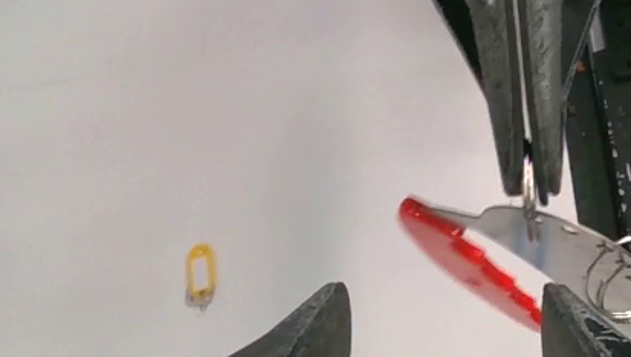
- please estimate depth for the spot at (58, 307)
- around 25.1in
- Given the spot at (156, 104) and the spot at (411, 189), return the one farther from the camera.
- the spot at (156, 104)
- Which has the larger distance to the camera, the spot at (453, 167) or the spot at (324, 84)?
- the spot at (324, 84)
